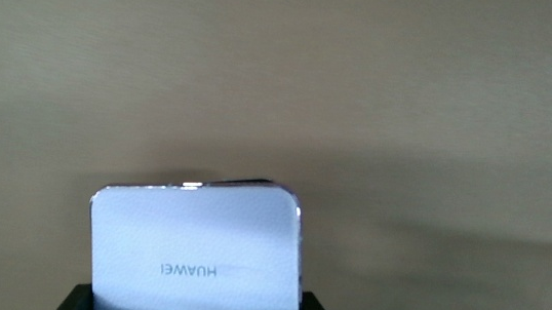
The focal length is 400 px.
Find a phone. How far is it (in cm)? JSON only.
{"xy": [197, 261], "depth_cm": 13.2}
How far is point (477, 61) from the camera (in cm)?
17.5
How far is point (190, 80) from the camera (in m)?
0.176
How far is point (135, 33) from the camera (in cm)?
17.4
